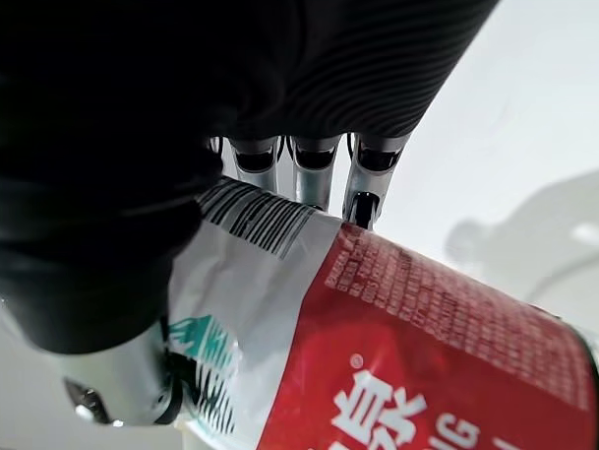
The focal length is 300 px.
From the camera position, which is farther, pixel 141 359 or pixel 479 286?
pixel 479 286

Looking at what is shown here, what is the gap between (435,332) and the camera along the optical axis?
0.246 ft

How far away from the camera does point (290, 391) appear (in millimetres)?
71

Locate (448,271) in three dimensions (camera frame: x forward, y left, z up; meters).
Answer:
(0.093, -0.046, -0.014)

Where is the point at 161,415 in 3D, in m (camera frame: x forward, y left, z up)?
(0.077, 0.038, -0.052)

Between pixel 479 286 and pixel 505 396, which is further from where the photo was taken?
pixel 479 286

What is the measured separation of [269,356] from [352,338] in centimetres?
2.2

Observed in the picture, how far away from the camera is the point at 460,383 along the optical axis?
6.8cm

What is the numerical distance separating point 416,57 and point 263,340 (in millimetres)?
71

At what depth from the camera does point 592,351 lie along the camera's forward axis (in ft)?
0.250

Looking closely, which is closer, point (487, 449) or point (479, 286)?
point (487, 449)

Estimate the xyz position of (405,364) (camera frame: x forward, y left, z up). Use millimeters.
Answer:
(70, -25, -33)

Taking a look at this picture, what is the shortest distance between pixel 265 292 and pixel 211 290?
0.57 inches

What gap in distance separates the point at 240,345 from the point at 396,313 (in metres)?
0.042

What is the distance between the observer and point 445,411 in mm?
66

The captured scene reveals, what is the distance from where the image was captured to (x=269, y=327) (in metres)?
0.075

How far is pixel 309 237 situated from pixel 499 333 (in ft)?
0.182

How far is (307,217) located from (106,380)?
2.58 inches

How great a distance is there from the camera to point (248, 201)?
95mm

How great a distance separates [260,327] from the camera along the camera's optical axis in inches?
2.97

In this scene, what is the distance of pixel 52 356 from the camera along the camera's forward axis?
2.31 inches
